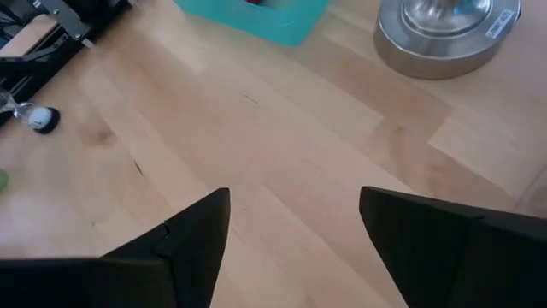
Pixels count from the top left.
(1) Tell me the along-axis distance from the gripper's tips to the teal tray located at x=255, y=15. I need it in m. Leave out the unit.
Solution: 0.274
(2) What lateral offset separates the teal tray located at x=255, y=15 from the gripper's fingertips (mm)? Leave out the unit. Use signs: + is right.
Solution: -31
